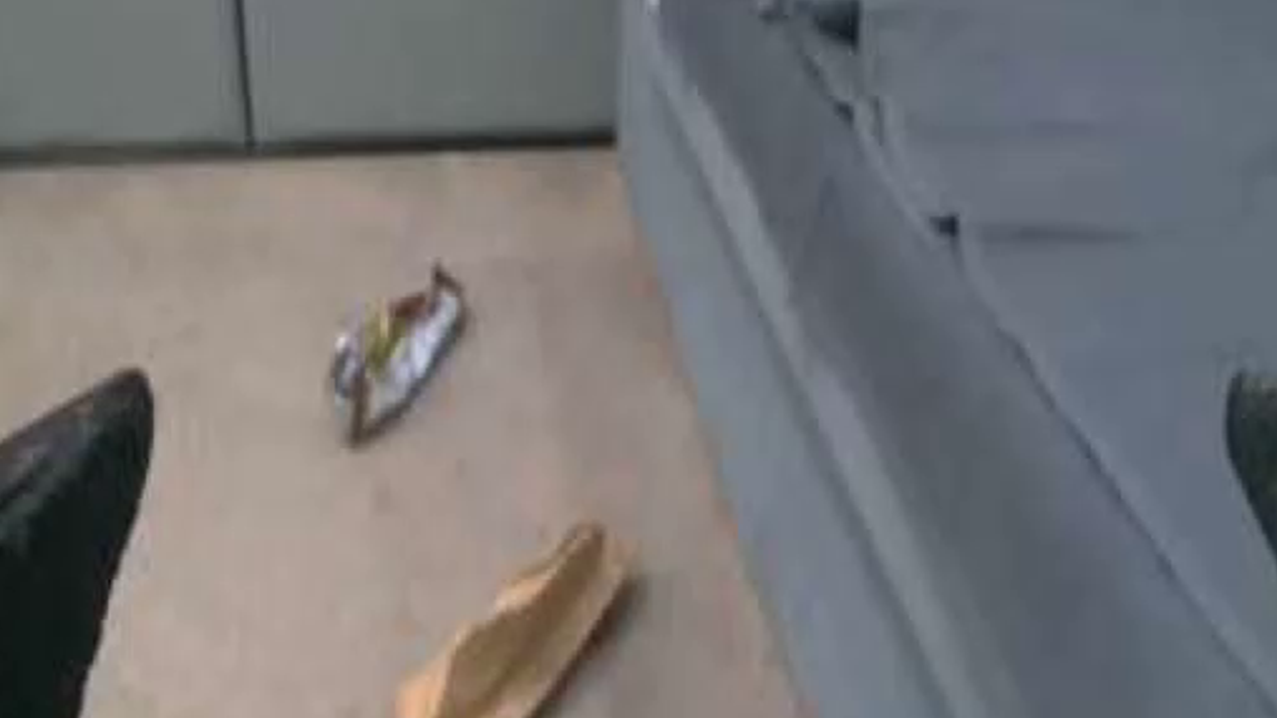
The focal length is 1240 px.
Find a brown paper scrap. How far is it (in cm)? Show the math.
Pixel: (510, 673)
Edges: (467, 625), (545, 704)
Apparent size = sqrt((545 - 467)^2 + (704 - 625)^2) = 111 px
Physical size ≈ 6.7 cm
Depth = focal length * physical size / apparent size = 1240 * 6.7 / 111 = 74.8 cm
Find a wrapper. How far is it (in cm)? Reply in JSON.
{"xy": [394, 353], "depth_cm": 103.5}
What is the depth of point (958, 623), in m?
0.481
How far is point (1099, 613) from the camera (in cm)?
38.7
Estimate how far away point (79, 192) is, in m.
1.273
